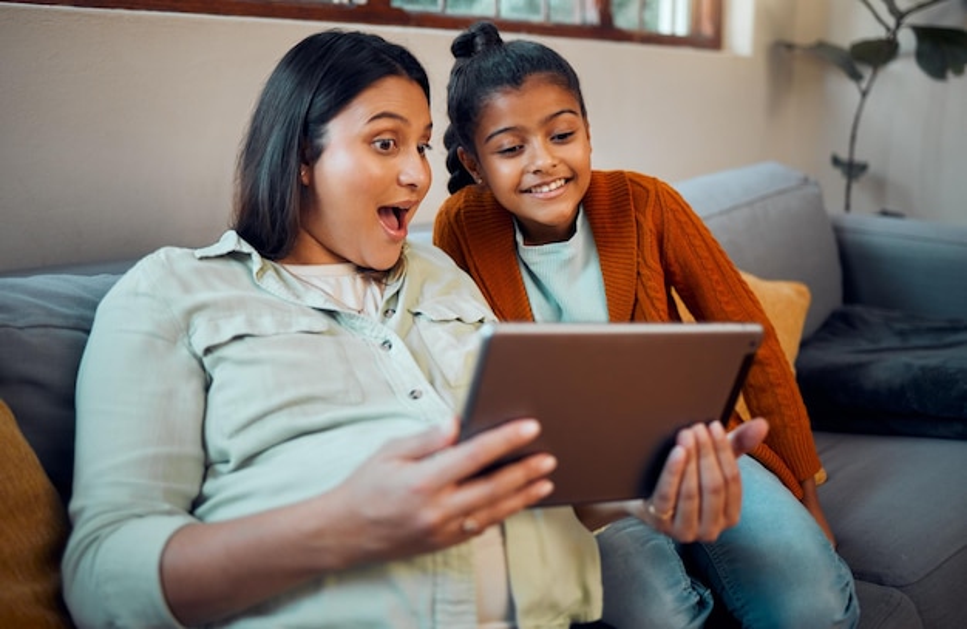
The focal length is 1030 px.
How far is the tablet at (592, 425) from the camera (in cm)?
93.9
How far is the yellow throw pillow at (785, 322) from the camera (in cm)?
218.8
